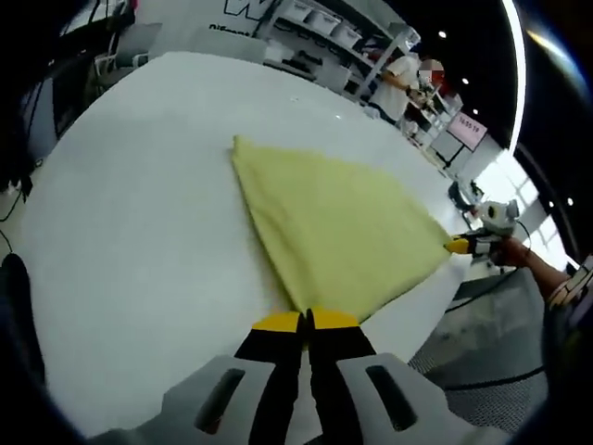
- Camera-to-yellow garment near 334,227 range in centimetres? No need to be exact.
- Around 19 cm
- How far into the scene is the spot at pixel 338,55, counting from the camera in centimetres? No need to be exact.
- Around 213 cm
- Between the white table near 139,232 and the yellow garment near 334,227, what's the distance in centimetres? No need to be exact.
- Around 17 cm
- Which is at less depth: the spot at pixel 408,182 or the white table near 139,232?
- The white table near 139,232
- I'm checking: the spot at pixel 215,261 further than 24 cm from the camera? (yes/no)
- No
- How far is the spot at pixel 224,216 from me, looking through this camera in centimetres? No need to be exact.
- Around 15 cm
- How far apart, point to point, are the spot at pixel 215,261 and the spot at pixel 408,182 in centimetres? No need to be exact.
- Around 50 cm
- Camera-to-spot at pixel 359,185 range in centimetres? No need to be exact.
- Around 28 cm
